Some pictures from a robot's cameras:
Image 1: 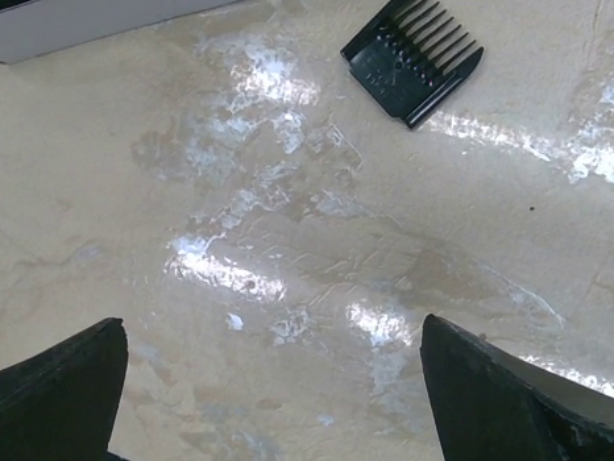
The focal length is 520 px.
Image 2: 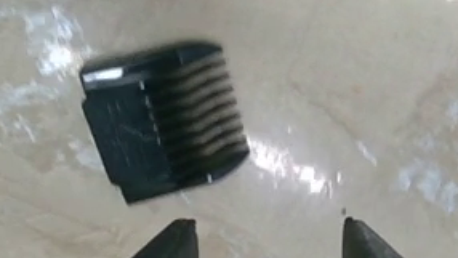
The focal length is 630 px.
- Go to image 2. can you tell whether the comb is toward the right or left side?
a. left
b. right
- a
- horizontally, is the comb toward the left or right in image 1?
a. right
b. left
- a
